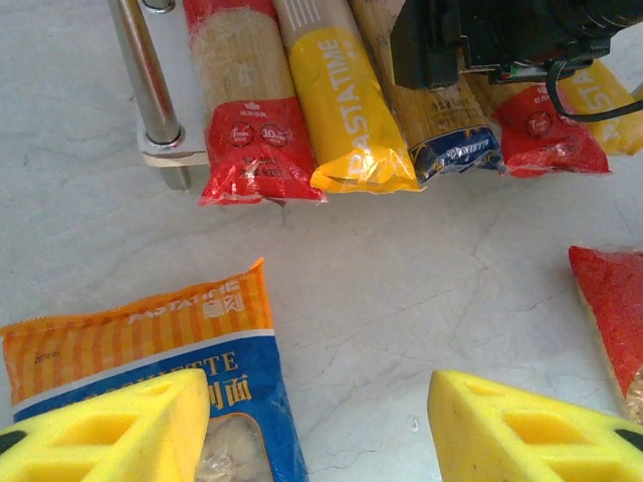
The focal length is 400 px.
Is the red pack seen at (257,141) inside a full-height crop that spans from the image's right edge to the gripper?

no

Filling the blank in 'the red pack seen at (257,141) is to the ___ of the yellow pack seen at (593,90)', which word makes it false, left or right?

right

